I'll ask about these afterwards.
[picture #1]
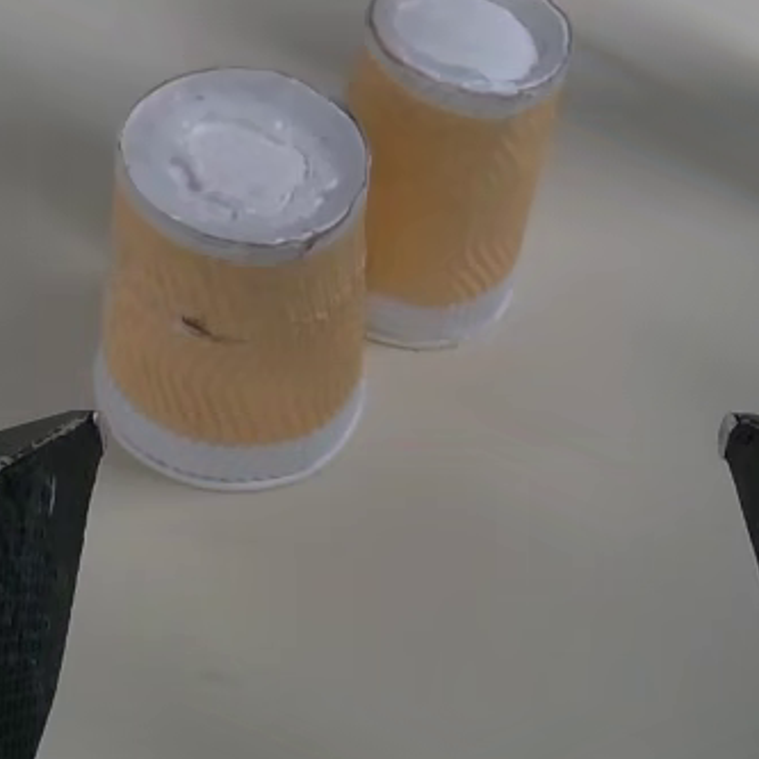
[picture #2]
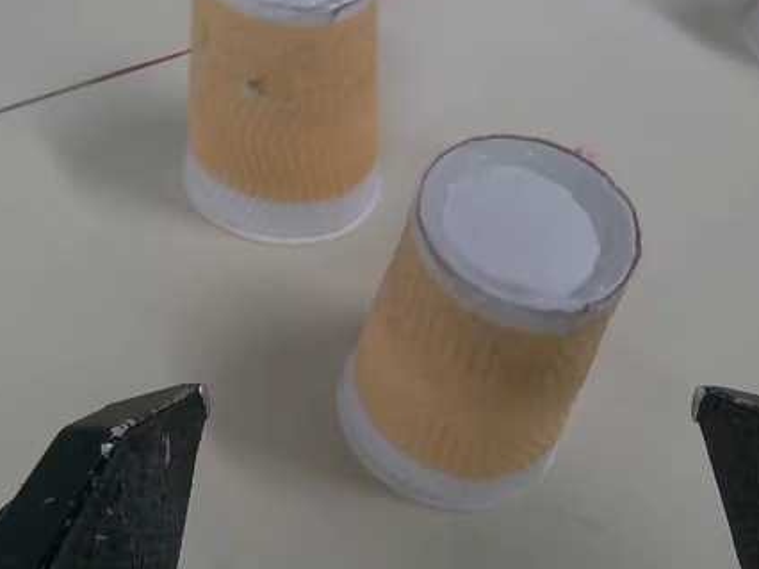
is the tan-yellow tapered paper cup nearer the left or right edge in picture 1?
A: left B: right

A

